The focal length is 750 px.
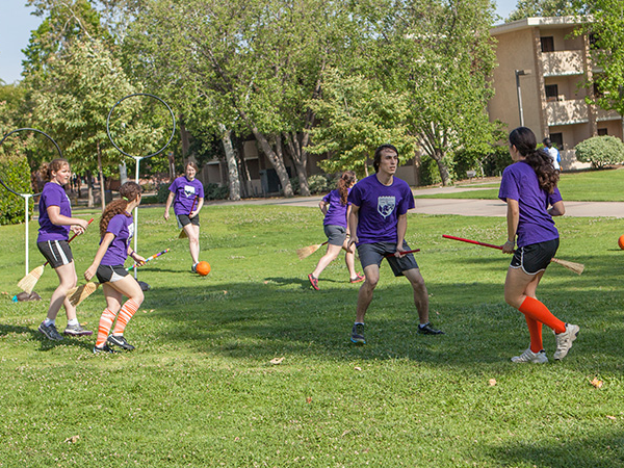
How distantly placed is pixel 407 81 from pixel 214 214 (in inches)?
732

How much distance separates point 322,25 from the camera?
44.5m

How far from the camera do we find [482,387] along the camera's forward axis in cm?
553

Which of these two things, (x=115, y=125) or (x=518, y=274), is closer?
(x=518, y=274)

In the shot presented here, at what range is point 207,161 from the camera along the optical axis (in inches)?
2277

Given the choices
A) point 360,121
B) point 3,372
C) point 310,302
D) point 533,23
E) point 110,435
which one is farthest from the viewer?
point 533,23

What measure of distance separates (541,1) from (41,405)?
8027 cm

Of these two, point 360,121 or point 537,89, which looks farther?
point 537,89

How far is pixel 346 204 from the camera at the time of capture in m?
11.5

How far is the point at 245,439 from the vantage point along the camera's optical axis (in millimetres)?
4827

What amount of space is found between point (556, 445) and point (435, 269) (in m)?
8.38

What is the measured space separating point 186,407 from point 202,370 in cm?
101

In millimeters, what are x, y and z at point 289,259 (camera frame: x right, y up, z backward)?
(-475, -543, -15935)

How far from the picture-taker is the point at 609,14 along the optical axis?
45.1 metres

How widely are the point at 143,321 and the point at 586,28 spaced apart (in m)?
44.6

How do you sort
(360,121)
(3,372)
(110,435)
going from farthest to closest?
1. (360,121)
2. (3,372)
3. (110,435)

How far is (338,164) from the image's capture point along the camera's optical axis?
3951cm

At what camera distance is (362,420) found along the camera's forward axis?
5.03 metres

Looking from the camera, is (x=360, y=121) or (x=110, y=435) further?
(x=360, y=121)

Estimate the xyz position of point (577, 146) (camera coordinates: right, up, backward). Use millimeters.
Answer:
(15987, 5288, -44456)

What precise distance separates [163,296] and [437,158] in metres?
34.9

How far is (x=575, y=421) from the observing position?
468 cm

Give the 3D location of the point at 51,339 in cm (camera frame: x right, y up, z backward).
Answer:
(-291, -118, -842)
